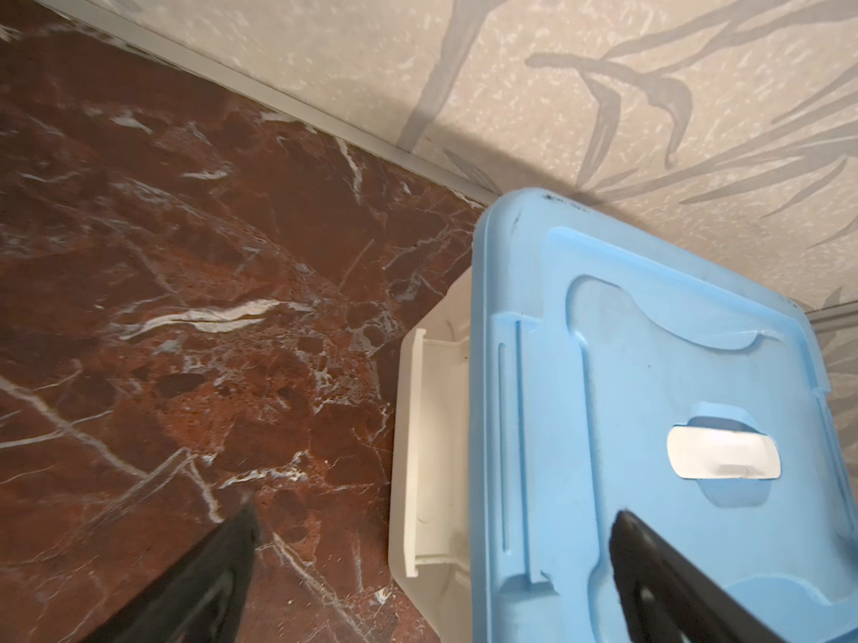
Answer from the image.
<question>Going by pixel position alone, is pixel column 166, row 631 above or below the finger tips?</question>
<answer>below</answer>
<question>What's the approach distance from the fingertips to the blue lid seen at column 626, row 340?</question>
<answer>10.5 centimetres</answer>
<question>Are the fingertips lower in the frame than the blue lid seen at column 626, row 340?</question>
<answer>yes</answer>
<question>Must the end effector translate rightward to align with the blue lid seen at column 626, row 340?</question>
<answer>yes</answer>
